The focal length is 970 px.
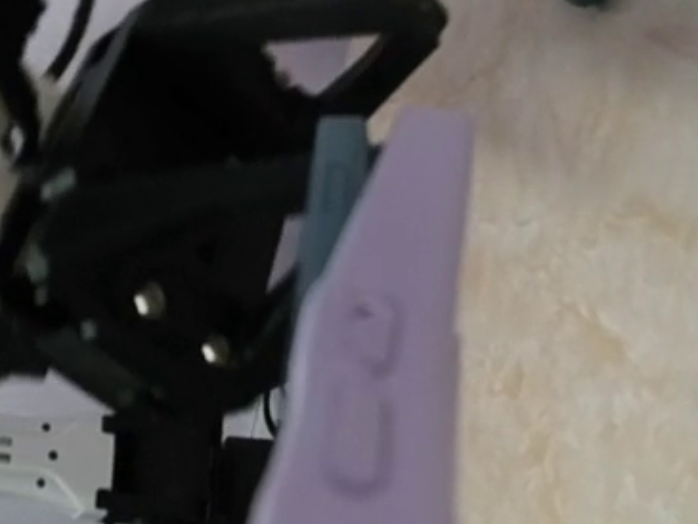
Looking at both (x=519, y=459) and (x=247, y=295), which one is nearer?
(x=247, y=295)

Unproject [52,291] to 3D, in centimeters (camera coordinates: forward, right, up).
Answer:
(20.2, -6.3, -0.6)

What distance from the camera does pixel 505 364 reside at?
42.8 cm

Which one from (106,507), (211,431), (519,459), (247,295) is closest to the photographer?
(247,295)

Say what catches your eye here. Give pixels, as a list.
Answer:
- lavender case (381, 391)

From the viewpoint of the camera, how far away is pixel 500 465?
0.42m

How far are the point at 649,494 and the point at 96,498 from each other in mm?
355

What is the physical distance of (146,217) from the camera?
0.20 meters

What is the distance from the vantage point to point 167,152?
252mm

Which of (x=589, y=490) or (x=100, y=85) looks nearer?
(x=100, y=85)

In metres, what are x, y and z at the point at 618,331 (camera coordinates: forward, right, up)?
(0.345, 0.097, -0.025)

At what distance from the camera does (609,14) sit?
14.84 inches

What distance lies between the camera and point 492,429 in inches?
17.00

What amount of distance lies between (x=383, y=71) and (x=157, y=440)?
0.40 m

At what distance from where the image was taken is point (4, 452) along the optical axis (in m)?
0.55

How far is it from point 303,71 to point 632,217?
1.561ft

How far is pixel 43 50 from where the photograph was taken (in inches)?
28.72

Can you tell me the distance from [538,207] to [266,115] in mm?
186
